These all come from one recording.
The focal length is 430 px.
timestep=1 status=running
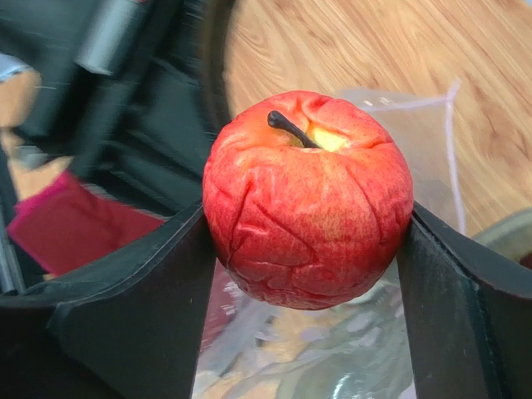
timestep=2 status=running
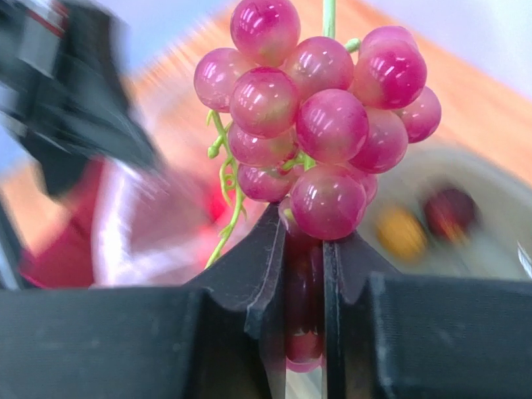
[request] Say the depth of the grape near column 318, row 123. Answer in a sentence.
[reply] The camera is separated from the grape near column 318, row 123 by 4.2 in.
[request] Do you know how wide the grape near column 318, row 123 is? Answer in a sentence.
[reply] The grape near column 318, row 123 has a width of 0.7 in.
